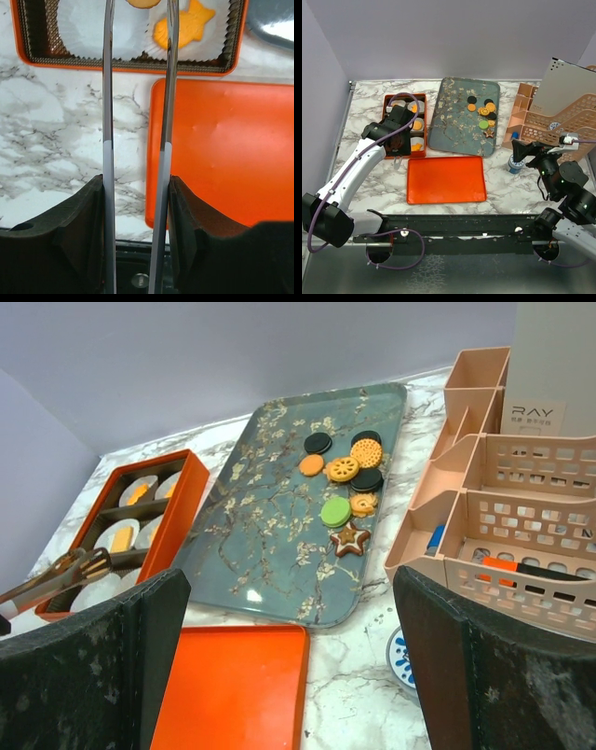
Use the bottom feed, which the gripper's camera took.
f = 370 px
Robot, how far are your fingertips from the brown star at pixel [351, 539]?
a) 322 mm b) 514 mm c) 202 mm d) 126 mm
a
